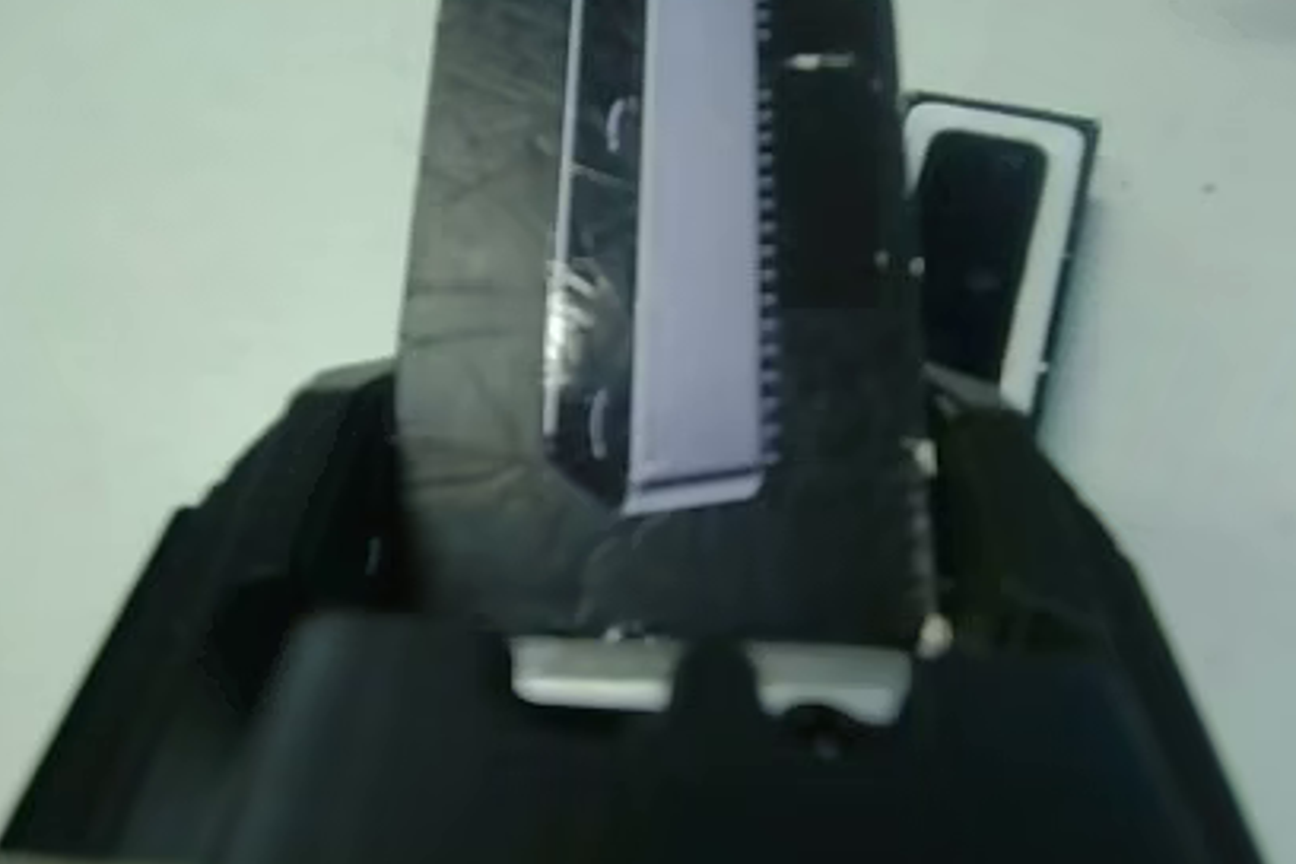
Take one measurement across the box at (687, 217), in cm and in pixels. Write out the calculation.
Actual span ≈ 5.4 cm
Edges: (414, 227), (903, 210)
Span in the image = √((903 − 414)² + (227 − 210)²) = 489 px
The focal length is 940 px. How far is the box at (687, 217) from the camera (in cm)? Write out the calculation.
Distance = focal length × actual span / span in the image = 940 × 5.4 / 489 = 10.4 cm
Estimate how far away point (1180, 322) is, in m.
0.24
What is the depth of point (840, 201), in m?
0.10
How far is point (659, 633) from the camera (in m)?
0.09
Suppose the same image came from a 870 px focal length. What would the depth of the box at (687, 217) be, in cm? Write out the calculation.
Distance = focal length × actual span / span in the image = 870 × 5.4 / 489 = 9.6 cm
